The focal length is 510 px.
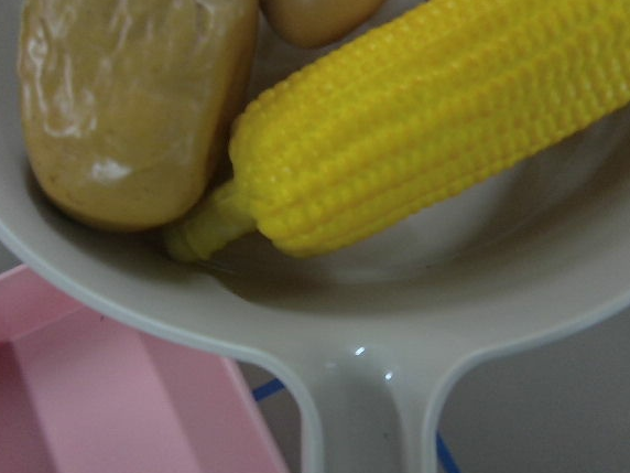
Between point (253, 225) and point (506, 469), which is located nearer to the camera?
point (253, 225)

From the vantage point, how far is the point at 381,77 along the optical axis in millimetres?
133

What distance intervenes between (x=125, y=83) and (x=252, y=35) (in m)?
0.038

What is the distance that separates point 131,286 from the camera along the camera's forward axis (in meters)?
0.133

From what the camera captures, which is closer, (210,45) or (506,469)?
(210,45)

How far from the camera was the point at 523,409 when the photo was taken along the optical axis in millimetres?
413

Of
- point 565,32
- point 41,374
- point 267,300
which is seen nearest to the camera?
point 565,32

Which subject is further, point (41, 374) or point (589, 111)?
point (41, 374)

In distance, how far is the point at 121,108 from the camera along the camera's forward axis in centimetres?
13.2

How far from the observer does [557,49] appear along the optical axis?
130mm

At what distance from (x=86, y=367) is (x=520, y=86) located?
0.379 m

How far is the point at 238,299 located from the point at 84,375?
306mm

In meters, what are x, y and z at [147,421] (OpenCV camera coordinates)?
(-0.129, 0.142, 0.392)

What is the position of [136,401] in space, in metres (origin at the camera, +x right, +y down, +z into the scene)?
(-0.138, 0.128, 0.395)

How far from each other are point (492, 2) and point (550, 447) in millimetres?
387

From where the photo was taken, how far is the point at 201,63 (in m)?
0.135

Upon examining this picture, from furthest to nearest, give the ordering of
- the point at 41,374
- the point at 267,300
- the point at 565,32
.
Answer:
the point at 41,374, the point at 267,300, the point at 565,32

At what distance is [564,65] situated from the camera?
131 mm

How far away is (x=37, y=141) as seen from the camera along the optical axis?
13.6cm

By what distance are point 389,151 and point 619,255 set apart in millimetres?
69

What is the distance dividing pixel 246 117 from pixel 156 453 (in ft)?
1.079

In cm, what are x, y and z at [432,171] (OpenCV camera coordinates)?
(3.1, -1.7, 13.6)

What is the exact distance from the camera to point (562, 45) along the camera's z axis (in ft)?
0.426
